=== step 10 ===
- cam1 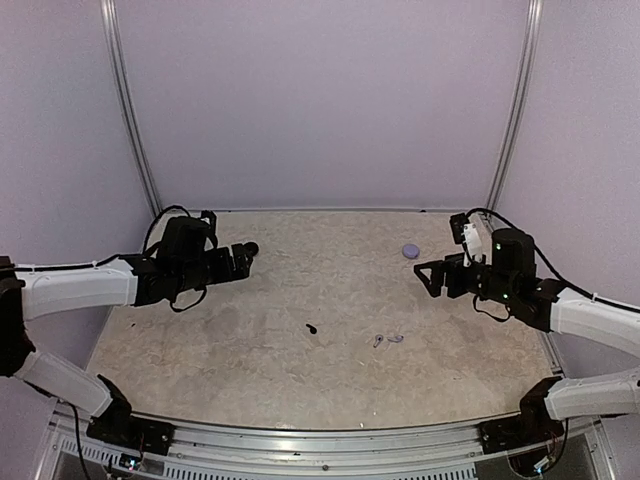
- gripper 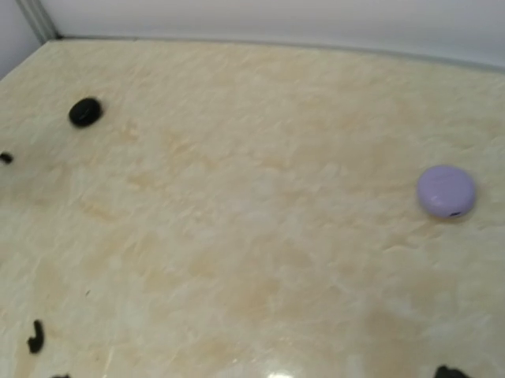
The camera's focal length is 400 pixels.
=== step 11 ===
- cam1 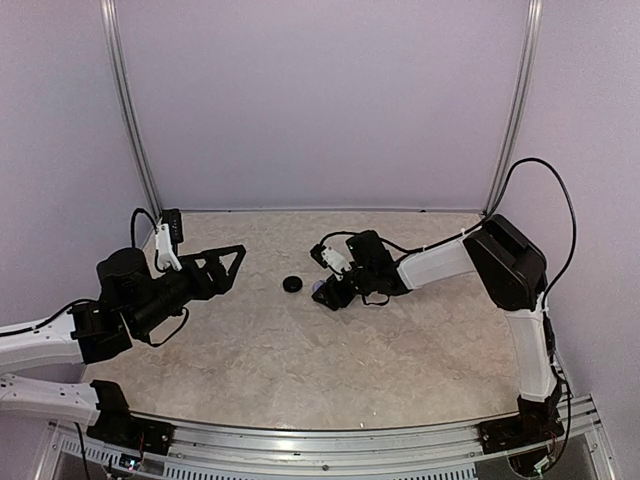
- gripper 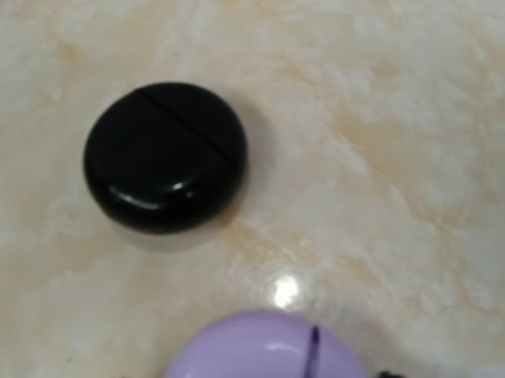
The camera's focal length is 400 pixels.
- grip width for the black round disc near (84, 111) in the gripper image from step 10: 46 mm
